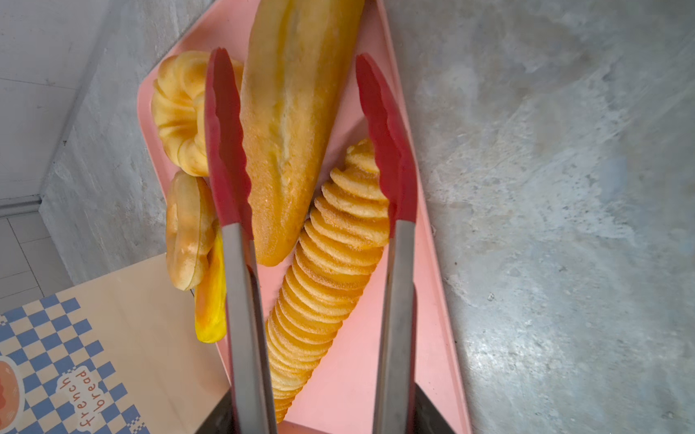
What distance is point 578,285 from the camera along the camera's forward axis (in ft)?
0.514

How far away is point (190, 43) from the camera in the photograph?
9.32 inches

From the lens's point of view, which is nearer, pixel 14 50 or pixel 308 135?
pixel 308 135

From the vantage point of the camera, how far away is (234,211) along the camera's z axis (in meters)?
0.089

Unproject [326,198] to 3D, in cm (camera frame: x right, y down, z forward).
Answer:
(-1.4, -1.0, 17.8)

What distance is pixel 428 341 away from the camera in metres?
0.199

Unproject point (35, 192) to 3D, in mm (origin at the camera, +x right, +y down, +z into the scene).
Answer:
(-659, -49, 531)

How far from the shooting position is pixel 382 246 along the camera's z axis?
0.611ft

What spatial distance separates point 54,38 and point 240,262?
0.416 m

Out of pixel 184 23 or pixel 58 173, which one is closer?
pixel 184 23

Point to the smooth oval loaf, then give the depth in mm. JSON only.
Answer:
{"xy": [292, 116], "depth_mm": 155}

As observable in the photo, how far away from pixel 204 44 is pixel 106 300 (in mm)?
256

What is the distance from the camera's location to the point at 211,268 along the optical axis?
23.5cm

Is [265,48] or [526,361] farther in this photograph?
[526,361]

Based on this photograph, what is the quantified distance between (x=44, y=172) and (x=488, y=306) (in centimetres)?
74.5

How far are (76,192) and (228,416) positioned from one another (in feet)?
1.881

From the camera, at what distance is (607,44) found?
13.5 centimetres

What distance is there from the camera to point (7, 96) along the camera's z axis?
32.9 cm
